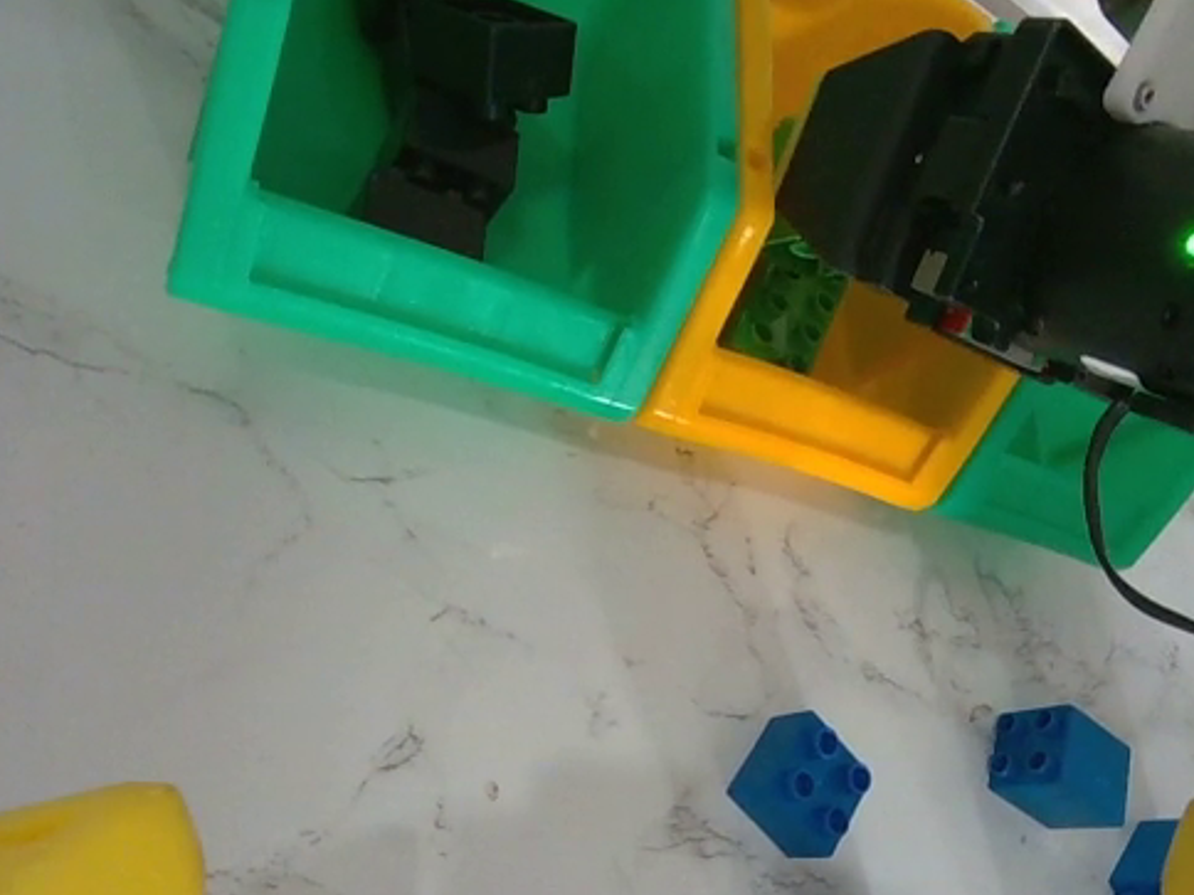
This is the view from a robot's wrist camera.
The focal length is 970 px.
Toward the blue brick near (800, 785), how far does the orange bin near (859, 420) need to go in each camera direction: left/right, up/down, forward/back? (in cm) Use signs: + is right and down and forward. -2.1, 11.0, -1.8
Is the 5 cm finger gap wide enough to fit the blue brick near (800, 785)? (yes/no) Yes
